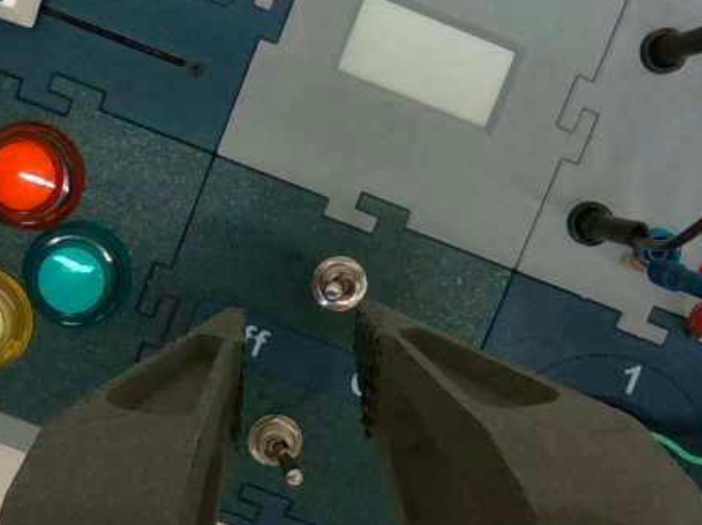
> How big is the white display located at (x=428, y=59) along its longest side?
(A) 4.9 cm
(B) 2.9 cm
A
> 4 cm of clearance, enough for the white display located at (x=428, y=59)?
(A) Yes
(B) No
A
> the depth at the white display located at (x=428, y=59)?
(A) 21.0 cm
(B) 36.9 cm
A
